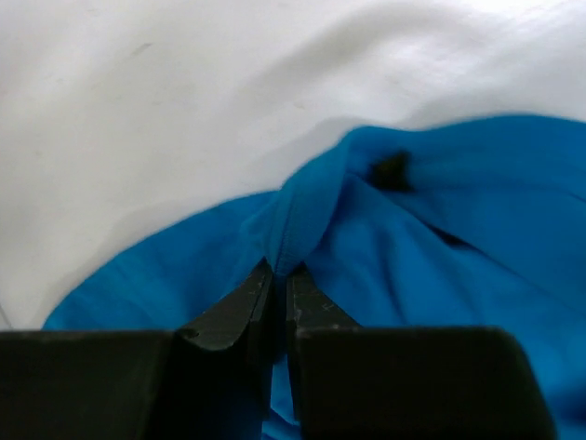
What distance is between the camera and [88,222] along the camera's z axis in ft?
0.681

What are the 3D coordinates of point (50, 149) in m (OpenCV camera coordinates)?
(-0.135, -0.039, 0.203)

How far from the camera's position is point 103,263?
21.1 cm

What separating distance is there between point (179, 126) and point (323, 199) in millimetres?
87

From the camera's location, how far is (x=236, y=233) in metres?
0.173

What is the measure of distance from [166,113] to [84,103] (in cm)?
5.0

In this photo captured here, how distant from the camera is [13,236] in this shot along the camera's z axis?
0.227 meters

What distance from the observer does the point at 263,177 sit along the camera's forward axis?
17.1 centimetres

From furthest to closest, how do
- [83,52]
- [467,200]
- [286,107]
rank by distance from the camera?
[83,52] > [286,107] > [467,200]

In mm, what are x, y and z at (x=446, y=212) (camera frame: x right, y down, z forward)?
(57, -3, 133)

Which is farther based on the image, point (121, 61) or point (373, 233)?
point (121, 61)

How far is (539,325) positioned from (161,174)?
0.175 m

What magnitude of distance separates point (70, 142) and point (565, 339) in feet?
0.793

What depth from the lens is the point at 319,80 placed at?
0.506 ft

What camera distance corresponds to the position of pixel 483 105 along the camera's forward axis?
13.9 centimetres

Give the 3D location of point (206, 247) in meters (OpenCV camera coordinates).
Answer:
(-0.043, 0.014, 0.181)

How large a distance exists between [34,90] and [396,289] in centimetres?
21.1

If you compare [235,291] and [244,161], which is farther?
[244,161]

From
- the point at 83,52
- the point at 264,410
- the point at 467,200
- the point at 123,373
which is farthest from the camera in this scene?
the point at 83,52

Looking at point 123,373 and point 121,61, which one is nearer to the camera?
point 123,373

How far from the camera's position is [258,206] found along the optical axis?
0.554 ft

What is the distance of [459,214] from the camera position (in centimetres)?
13.1

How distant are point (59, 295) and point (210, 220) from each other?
0.127 meters
